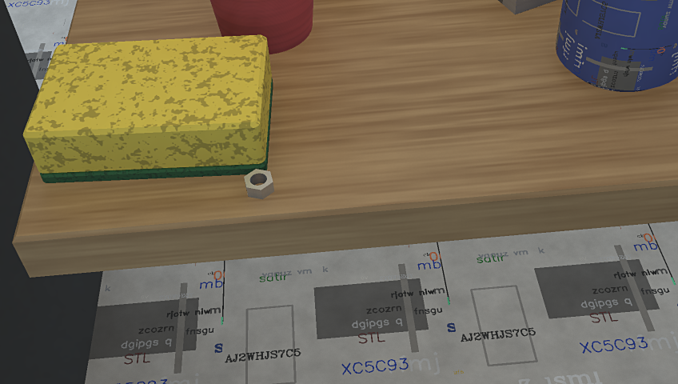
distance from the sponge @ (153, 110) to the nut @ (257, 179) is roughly 59 mm
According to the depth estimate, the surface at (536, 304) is 1381 mm from the camera.
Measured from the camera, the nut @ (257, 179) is 403 mm away.
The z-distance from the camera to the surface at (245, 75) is 411 mm.
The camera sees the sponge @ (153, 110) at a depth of 396 mm.
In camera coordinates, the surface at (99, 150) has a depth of 395 mm.
